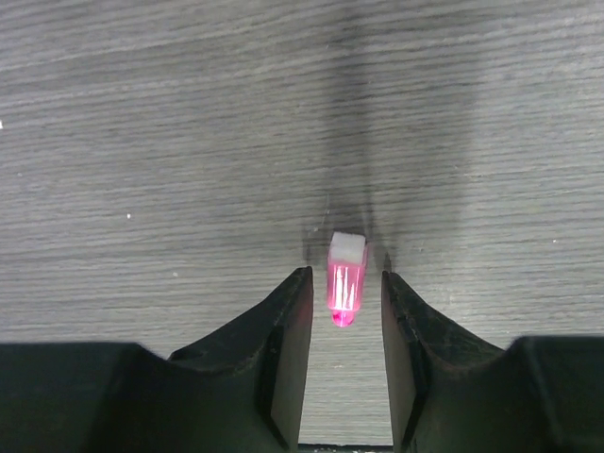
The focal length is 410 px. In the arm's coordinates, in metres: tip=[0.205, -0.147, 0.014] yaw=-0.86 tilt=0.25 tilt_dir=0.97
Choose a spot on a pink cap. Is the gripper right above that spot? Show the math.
Pink cap: at (347, 255)
Spot straight below the gripper: (345, 277)
Error right in the image ≈ 0.001 m
Error up in the image ≈ 0.014 m
Image right, in the arm's axes = (cos(yaw), sin(yaw)) = (cos(-0.86), sin(-0.86)) = (0.652, -0.758)
Image up, in the arm's axes = (-sin(yaw), cos(yaw)) = (0.758, 0.652)
Move = error right × image right + error up × image up = 0.001 × (0.652, -0.758) + 0.014 × (0.758, 0.652) = (0.011, 0.008) m
Goal = tip + move = (0.205, -0.147) + (0.011, 0.008) = (0.216, -0.139) m
Length of the move = √(0.011² + 0.008²) = 0.014 m
Lined up (within 0.02 m)? 0.014 < 0.02, so yes
